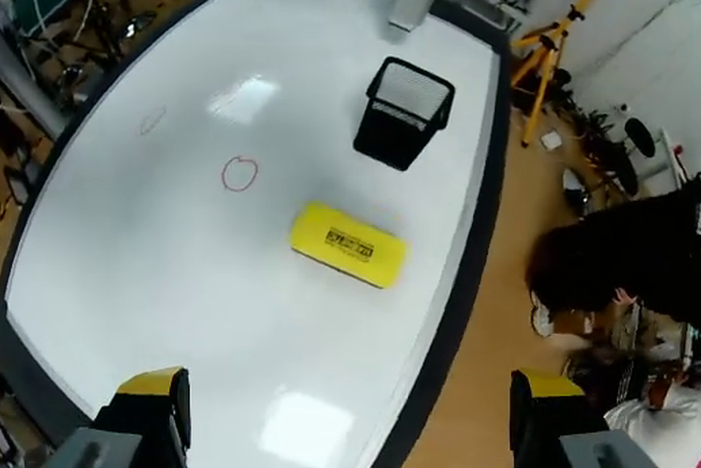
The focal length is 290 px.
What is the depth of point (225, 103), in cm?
30.8
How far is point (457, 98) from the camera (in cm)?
37.6
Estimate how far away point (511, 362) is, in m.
1.143
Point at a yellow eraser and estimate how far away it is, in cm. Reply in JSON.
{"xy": [353, 247], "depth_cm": 26.9}
